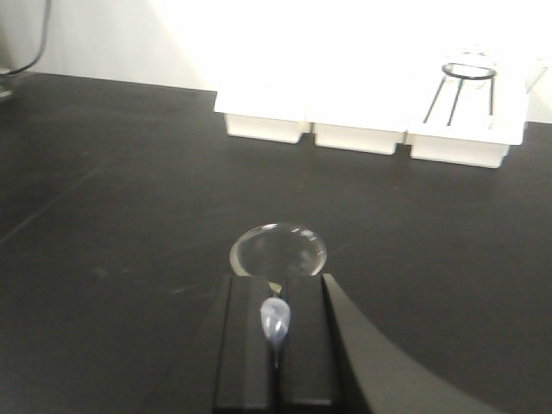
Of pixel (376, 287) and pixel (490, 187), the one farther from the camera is pixel (490, 187).
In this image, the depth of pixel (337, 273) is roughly 45.1 centimeters.
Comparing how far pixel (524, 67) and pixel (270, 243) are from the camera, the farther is pixel (524, 67).
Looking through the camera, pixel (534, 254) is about 47.7 centimeters away.
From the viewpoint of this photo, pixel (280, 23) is 81.9 centimeters away.
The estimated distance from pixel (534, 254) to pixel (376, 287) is 19.1 centimeters.
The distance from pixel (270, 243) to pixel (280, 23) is 58.4 centimeters.
